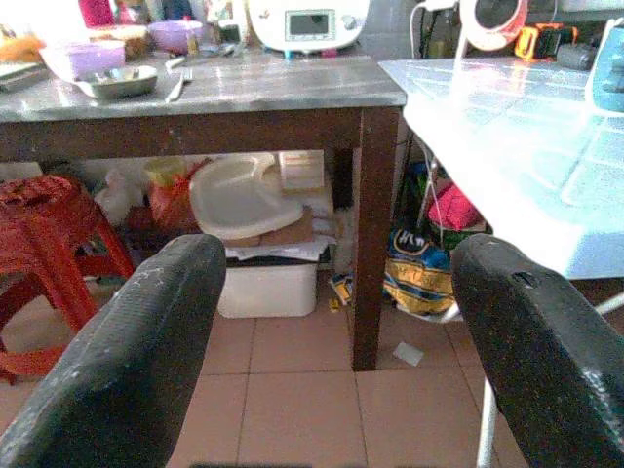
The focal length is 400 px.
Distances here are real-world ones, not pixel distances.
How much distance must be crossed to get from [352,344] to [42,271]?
2.322ft

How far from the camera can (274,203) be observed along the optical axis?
114.3cm

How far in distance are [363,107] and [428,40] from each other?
1.960 ft

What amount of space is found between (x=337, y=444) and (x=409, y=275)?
1.377 ft

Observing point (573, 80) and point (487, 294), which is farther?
point (573, 80)

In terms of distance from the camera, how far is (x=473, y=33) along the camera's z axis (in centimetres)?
81.8

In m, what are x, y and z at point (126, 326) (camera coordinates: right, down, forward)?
(-0.029, 0.014, 0.061)

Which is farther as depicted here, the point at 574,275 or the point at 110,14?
the point at 110,14

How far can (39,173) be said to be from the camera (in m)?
1.178

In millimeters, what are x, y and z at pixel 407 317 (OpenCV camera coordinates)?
(269, 245, 1145)

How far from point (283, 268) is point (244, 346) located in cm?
25.1

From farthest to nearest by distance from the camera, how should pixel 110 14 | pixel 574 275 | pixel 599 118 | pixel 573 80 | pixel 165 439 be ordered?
1. pixel 110 14
2. pixel 573 80
3. pixel 599 118
4. pixel 574 275
5. pixel 165 439

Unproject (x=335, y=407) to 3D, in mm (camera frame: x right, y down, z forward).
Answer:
(50, 409, 924)

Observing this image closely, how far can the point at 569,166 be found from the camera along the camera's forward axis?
34.2 cm

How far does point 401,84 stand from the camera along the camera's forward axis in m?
0.653

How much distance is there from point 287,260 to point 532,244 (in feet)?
2.588

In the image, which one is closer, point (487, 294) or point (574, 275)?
point (487, 294)

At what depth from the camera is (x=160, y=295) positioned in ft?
0.221

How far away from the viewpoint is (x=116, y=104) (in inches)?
23.70

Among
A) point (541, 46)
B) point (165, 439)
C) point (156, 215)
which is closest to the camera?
point (165, 439)

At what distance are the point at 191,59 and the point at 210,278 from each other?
961 millimetres

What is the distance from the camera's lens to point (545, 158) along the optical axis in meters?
0.360

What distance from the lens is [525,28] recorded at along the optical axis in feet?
2.636
